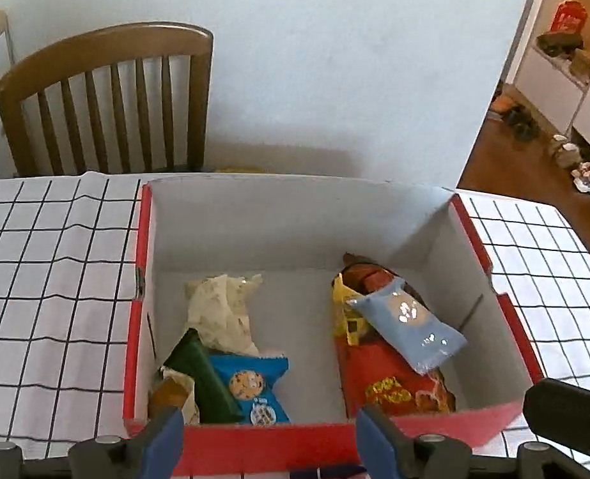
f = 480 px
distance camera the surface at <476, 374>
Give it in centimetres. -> 38.0
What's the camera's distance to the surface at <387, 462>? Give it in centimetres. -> 9.8
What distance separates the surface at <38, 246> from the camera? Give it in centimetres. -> 45.4
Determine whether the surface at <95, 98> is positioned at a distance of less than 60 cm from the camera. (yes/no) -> no
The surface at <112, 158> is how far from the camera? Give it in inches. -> 40.1
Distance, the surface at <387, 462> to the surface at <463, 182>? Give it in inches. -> 85.1
